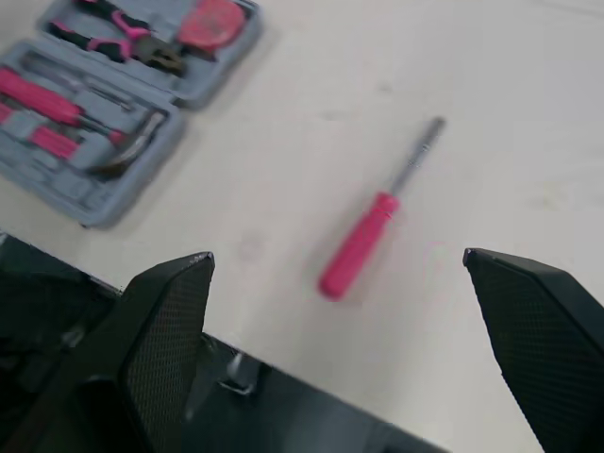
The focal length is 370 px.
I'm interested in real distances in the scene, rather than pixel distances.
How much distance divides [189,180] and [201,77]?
0.329ft

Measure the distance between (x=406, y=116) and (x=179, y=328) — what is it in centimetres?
28.8

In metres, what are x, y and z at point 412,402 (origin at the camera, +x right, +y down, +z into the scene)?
(0.070, 0.112, 0.234)

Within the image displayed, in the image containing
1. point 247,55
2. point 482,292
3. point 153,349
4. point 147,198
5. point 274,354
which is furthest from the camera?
point 247,55

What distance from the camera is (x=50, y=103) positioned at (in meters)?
0.316

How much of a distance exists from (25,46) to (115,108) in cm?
12.7

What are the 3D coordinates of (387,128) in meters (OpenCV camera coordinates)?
(0.071, -0.084, 0.311)

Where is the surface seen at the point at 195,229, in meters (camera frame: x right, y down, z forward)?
(-0.084, 0.001, 0.289)

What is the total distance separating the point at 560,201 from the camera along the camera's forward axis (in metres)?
0.279

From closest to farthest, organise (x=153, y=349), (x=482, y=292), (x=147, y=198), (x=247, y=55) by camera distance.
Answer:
(x=153, y=349)
(x=482, y=292)
(x=147, y=198)
(x=247, y=55)

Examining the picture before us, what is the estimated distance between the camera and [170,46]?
0.338 metres

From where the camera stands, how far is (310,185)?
29.6 centimetres

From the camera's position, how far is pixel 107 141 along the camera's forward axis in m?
0.305

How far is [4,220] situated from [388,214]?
1.029ft

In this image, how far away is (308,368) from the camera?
248 mm

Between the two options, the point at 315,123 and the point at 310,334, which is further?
the point at 315,123

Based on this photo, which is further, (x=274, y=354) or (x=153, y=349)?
(x=274, y=354)

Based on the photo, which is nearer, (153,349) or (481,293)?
(153,349)

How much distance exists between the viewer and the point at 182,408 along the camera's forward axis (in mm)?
78

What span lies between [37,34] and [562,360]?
497 mm

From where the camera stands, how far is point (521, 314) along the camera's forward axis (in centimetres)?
7.8

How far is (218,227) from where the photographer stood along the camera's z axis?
28.9 cm

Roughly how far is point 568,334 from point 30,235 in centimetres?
35.7
